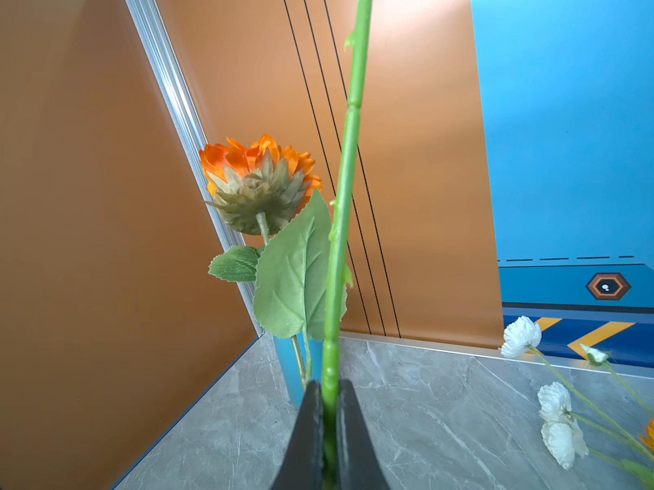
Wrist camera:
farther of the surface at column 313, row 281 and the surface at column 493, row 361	the surface at column 493, row 361
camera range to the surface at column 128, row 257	571 millimetres
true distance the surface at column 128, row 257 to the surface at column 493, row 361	720 millimetres
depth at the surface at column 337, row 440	73 millimetres
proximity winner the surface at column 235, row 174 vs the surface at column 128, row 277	the surface at column 235, row 174
